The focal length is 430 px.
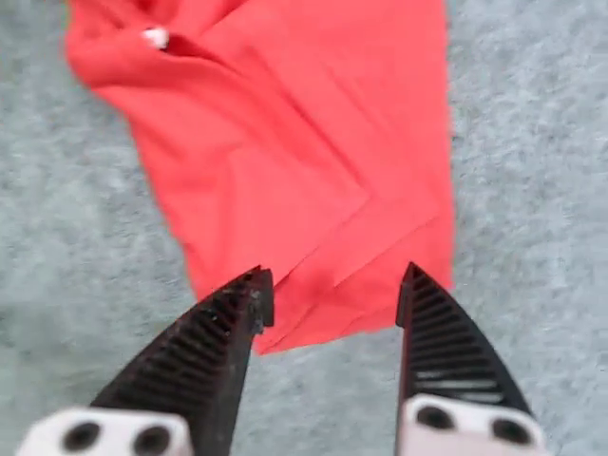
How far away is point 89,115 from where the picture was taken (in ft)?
0.583

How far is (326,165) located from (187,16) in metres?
0.080

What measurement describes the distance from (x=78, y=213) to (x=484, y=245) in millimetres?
197

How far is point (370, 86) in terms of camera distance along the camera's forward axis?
0.181 metres

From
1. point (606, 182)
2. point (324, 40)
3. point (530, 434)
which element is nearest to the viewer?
point (530, 434)

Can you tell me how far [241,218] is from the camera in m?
0.190

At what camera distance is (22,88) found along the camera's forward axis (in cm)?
17.1

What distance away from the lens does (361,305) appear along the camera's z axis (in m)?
0.209

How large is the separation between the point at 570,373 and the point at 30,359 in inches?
12.46

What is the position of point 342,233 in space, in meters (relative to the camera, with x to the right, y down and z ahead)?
(0.020, 0.005, 0.198)

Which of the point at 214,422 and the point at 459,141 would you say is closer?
the point at 214,422

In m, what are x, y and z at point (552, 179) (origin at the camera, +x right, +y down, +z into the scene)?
(0.121, -0.021, 0.206)

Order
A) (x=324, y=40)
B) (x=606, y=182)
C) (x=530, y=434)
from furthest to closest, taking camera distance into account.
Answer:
(x=606, y=182), (x=324, y=40), (x=530, y=434)

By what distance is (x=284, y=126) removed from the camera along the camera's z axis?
0.596 feet

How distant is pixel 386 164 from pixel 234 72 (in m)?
0.075

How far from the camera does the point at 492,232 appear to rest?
0.713 ft

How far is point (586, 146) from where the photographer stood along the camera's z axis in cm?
20.0

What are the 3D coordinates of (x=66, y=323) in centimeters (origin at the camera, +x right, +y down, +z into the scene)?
(-11.9, 5.2, 22.2)

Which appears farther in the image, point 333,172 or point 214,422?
point 333,172

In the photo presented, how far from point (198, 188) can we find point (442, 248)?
118 millimetres

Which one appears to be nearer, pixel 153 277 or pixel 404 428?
pixel 404 428

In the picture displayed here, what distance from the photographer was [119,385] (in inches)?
3.35
